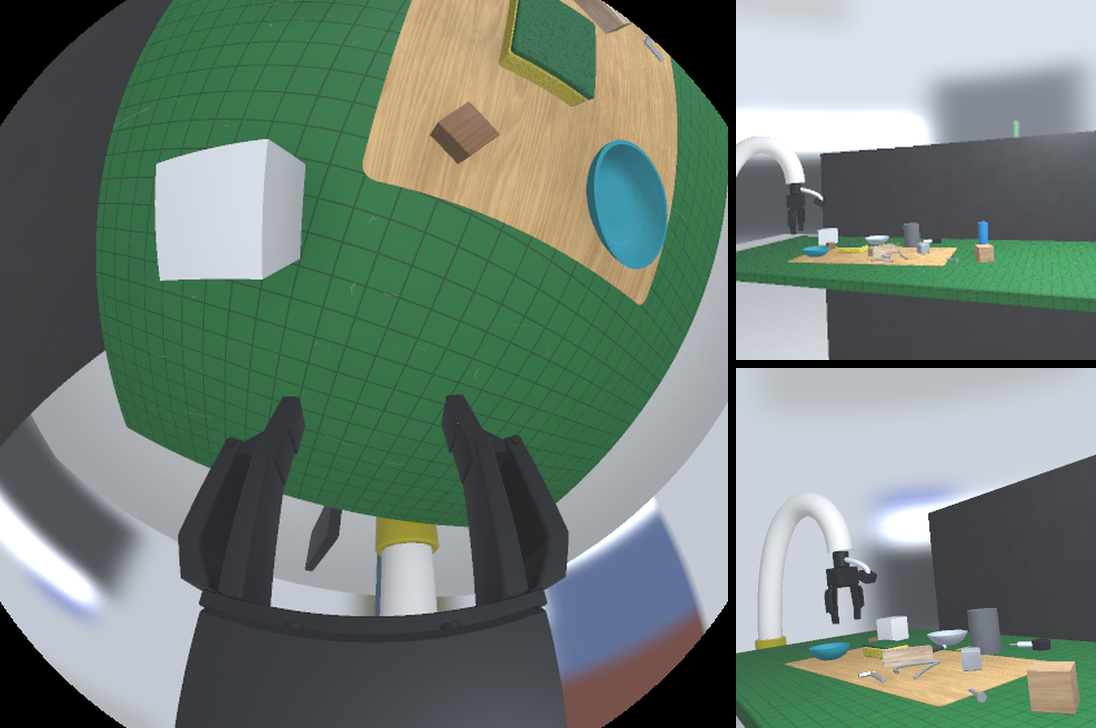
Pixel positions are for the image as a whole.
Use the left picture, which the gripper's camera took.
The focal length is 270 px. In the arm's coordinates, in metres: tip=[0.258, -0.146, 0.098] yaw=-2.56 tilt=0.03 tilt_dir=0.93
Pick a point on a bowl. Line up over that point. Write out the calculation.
Bowl: at (618, 208)
Spot straight below the gripper: (375, 354)
Error right in the picture ≈ 0.176 m
Error up in the picture ≈ 0.124 m
Picture right, in the arm's axes = (cos(yaw), sin(yaw)) = (cos(-2.56), sin(-2.56)) = (-0.836, -0.549)
Picture up, in the arm's axes = (-sin(yaw), cos(yaw)) = (0.549, -0.836)
Move = error right · picture right + error up · picture up = 0.176 · (-0.836, -0.549) + 0.124 · (0.549, -0.836) = (-0.079, -0.200) m
Target = tip + move = (0.258, -0.146) + (-0.079, -0.200) = (0.179, -0.346) m
Length of the move = √((-0.079)² + (-0.200)²) = 0.215 m
Lined up before moving (within 0.02 m)? 0.215 ≥ 0.02, so no
